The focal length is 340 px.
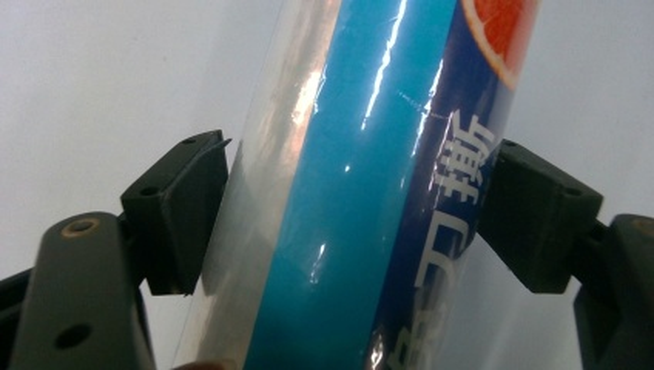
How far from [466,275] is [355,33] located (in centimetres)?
9.4

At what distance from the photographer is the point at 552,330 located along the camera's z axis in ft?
0.385

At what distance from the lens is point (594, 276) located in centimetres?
7.2

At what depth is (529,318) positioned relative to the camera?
117 millimetres

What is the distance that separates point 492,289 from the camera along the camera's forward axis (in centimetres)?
11.8

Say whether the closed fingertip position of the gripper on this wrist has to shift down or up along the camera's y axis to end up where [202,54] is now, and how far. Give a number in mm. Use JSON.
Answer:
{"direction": "up", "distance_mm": 42}

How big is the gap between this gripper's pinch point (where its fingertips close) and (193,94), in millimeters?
60

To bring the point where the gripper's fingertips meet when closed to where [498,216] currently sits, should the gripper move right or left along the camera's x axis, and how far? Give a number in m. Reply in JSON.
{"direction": "right", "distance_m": 0.043}

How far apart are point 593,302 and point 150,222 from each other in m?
0.097

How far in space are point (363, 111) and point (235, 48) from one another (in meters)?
0.080

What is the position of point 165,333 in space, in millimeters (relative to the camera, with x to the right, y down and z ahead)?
(-54, 50, 112)

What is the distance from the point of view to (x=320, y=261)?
0.199 ft

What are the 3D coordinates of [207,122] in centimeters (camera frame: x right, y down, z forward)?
(-4.3, -2.2, 11.9)

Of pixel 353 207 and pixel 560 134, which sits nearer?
pixel 353 207

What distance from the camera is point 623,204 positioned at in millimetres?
119

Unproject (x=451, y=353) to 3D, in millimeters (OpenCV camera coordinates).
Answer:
(44, 59, 117)

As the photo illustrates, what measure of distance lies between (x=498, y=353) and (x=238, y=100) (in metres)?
0.128

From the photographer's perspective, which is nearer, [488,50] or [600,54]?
[488,50]

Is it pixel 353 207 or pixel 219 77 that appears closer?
pixel 353 207

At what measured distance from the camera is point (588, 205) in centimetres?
7.3

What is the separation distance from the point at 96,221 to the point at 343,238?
0.053 meters

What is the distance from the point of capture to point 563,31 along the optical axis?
12.1cm

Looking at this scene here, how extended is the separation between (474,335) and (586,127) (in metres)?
0.085

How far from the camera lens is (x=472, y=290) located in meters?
0.118

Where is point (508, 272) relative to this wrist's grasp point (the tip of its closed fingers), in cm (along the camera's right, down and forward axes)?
(5.9, 3.5, 1.0)
